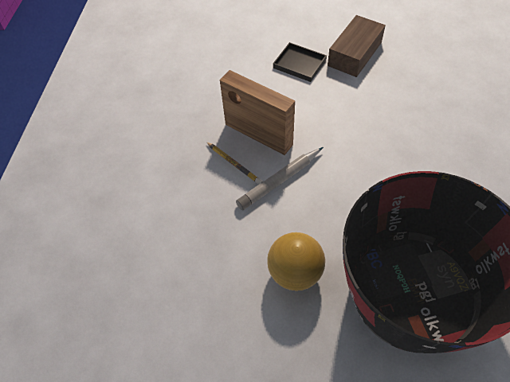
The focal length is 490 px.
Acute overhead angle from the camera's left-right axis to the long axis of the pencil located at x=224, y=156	43°
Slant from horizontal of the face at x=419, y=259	0°
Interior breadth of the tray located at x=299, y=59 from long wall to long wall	2 inches
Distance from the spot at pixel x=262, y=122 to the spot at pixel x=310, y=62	7 inches
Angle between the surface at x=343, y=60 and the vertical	0°
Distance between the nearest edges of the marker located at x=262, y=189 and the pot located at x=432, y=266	5 inches
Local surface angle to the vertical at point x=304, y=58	90°
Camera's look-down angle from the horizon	57°
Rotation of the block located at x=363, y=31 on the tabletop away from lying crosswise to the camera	58°
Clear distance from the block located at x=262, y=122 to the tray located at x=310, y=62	5 inches
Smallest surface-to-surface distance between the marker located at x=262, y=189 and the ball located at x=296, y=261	3 inches
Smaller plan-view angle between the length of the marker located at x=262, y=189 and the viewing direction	54°
